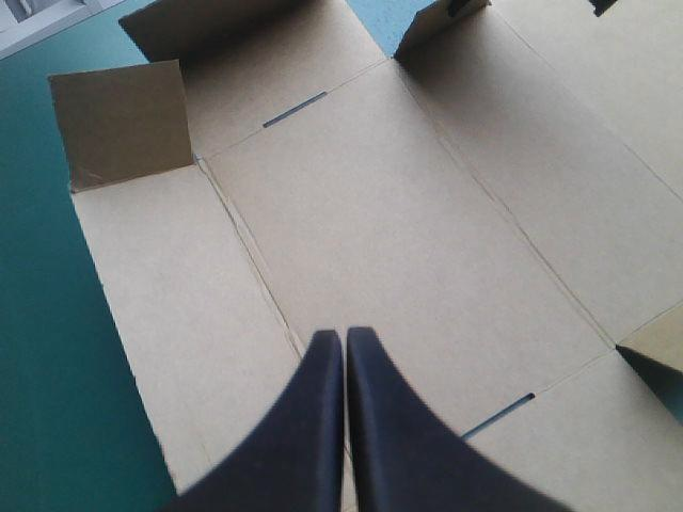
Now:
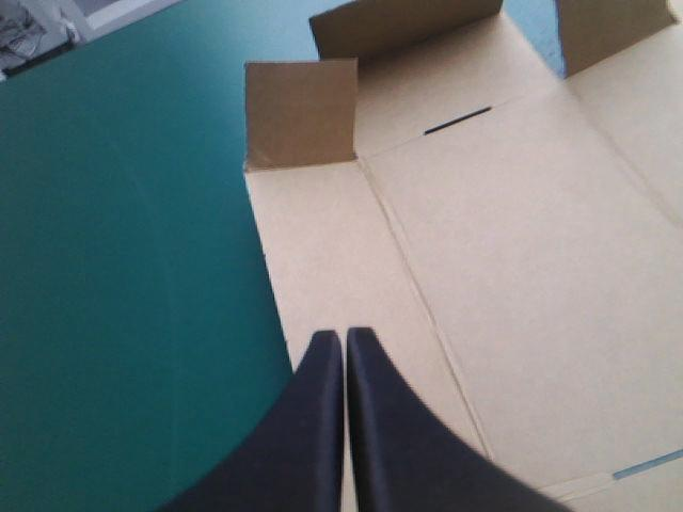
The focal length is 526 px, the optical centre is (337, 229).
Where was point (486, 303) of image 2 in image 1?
[333, 297]
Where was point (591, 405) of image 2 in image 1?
[433, 381]
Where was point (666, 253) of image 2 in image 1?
[488, 225]
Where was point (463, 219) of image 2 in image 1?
[307, 214]
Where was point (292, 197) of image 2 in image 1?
[131, 212]
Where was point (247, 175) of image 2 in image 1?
[74, 197]
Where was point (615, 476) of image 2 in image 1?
hidden
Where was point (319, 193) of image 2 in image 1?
[160, 204]
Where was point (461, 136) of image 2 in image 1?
[299, 129]
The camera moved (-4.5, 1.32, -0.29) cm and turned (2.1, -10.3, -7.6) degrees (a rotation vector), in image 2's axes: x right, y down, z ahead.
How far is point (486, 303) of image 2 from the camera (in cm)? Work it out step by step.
Match in image 1: (333, 297)
Lens distortion: small
With the camera's turn undone = (333, 297) rotated by (-2.1, 10.3, 7.6) degrees = (418, 323)
Parallax in x = 418 - 486 = -68 px
Pixels from centre = 418 - 337 = 81 px
Depth = (focal length * move right - pixels from centre * move ahead) / parallax = (526 * (-4.5) - 81 * (-0.29)) / (-68) = (-2367 - (-23.49)) / (-68) = -2343.51 / (-68) = 34.5 cm
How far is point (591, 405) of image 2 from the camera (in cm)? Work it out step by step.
Match in image 1: (433, 381)
Lens distortion: small
With the camera's turn undone = (433, 381) rotated by (-2.1, 10.3, 7.6) degrees = (513, 429)
Parallax in x = 513 - 591 = -78 px
Pixels from centre = 513 - 337 = 176 px
Depth = (focal length * move right - pixels from centre * move ahead) / parallax = (526 * (-4.5) - 176 * (-0.29)) / (-78) = (-2367 - (-51.04)) / (-78) = -2315.96 / (-78) = 29.7 cm
